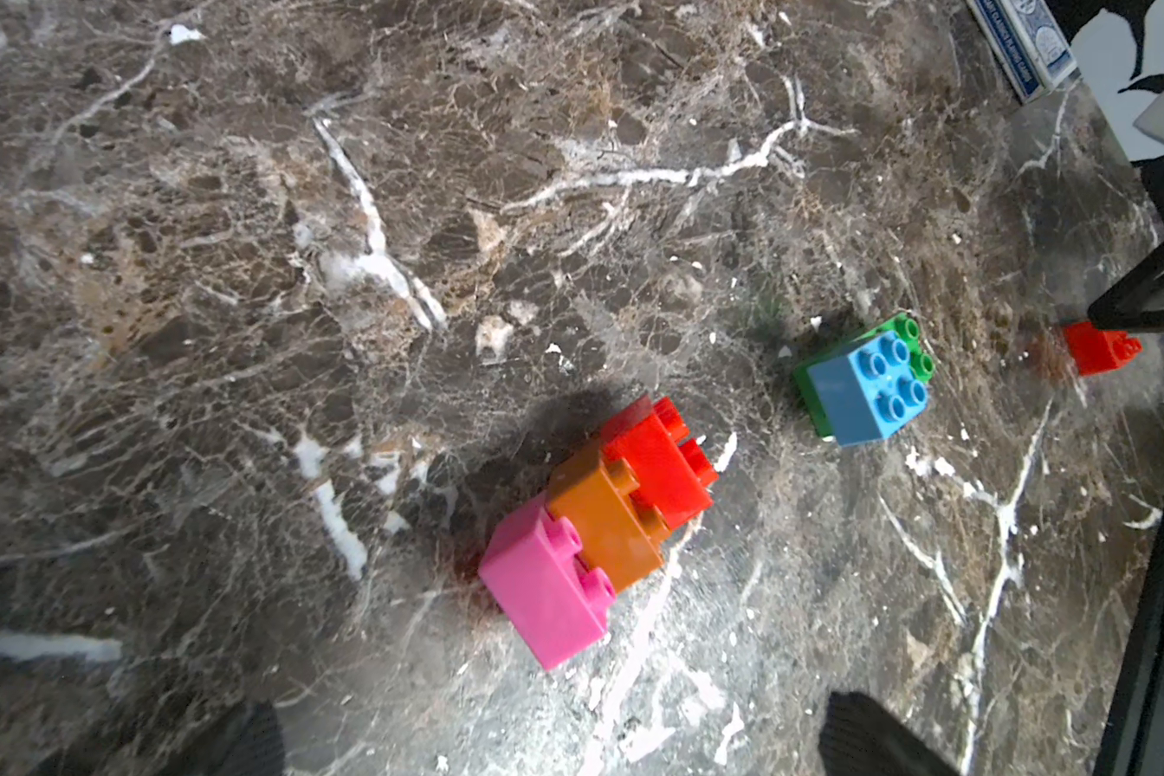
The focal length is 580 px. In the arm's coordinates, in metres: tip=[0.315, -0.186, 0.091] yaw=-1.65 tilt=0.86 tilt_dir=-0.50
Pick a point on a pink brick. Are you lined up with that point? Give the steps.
Pink brick: pixel (554, 598)
Spot straight below the gripper: (423, 663)
Offset right in the image ≈ 0.025 m
Offset up in the image ≈ 0.016 m
Image right, in the arm's axes = (cos(yaw), sin(yaw)) = (cos(-1.65), sin(-1.65)) = (-0.079, -0.997)
Image up, in the arm's axes = (-sin(yaw), cos(yaw)) = (0.997, -0.079)
Move = offset right * image right + offset up * image up = 0.025 * (-0.079, -0.997) + 0.016 * (0.997, -0.079) = (0.014, -0.026) m
New position = tip + move = (0.315, -0.186) + (0.014, -0.026) = (0.329, -0.212) m
Distance to move = sqrt(0.014^2 + (-0.026)^2) = 0.030 m
Lined up (within 0.02 m)? 0.030 >= 0.02, so no
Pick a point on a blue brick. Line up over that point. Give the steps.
Blue brick: pixel (866, 389)
Spot straight below the gripper: (423, 663)
Offset right in the image ≈ 0.152 m
Offset up in the image ≈ 0.084 m
Image right, in the arm's axes = (cos(yaw), sin(yaw)) = (cos(-1.65), sin(-1.65)) = (-0.079, -0.997)
Image up, in the arm's axes = (-sin(yaw), cos(yaw)) = (0.997, -0.079)
Move = offset right * image right + offset up * image up = 0.152 * (-0.079, -0.997) + 0.084 * (0.997, -0.079) = (0.072, -0.158) m
New position = tip + move = (0.315, -0.186) + (0.072, -0.158) = (0.387, -0.344) m
Distance to move = sqrt(0.072^2 + (-0.158)^2) = 0.174 m
Lined up already (within 0.02 m)? 0.174 >= 0.02, so no
